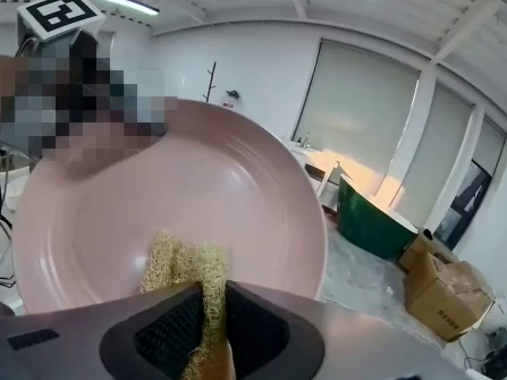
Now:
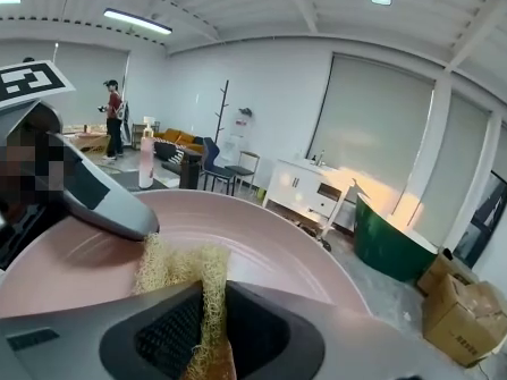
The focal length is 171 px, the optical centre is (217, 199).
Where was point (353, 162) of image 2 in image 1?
[337, 145]
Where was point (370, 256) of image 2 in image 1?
[353, 234]
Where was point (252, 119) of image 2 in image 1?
[239, 101]
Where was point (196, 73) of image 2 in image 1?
[183, 54]
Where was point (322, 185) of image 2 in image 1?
[307, 166]
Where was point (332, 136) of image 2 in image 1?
[317, 120]
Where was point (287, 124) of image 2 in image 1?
[273, 107]
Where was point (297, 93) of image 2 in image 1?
[284, 77]
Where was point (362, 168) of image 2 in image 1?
[346, 151]
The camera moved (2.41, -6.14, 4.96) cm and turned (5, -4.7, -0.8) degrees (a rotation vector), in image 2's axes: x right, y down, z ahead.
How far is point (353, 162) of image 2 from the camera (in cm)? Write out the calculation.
Same point in image 1: (337, 145)
Lens distortion: too large to triangulate
Depth by eye ≈ 204.7 cm
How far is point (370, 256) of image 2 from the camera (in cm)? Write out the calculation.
Same point in image 1: (353, 234)
Lens distortion: too large to triangulate
Depth by eye ≈ 152.1 cm
